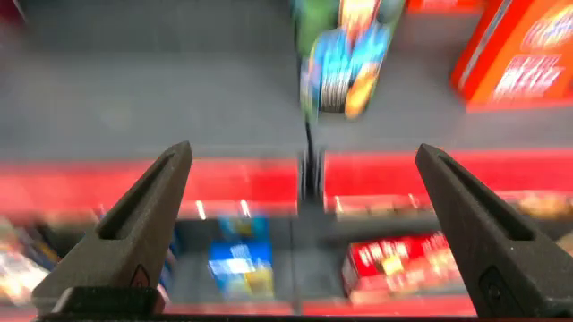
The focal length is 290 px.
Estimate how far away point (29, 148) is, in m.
0.226
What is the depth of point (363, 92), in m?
0.224
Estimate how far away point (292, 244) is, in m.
0.583
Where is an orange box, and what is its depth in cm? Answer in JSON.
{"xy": [512, 74], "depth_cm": 23.1}
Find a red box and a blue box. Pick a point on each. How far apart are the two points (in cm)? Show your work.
Red box: pixel (395, 266), depth ≈ 45.4 cm
Blue box: pixel (239, 259), depth ≈ 44.2 cm
Offset across the image ≈ 24.1 cm
Depth offset = 45.4 - 44.2 = 1.2 cm
Distance = √(offset across the image² + depth offset²) = √(24.1² + 1.2²) = 24.1 cm
